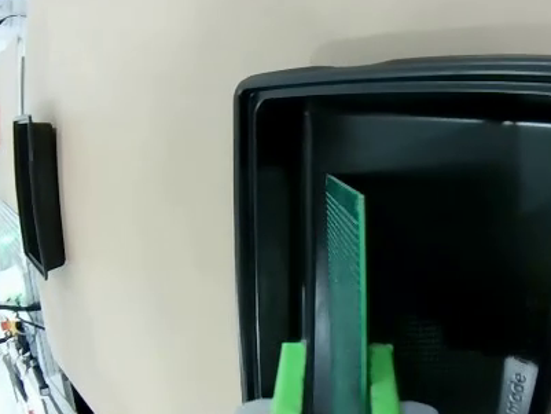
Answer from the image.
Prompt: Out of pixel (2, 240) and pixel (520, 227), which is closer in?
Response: pixel (520, 227)

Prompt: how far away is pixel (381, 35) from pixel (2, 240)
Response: around 226cm

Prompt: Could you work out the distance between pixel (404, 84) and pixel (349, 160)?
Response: around 6cm

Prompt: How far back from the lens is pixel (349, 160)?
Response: around 19cm

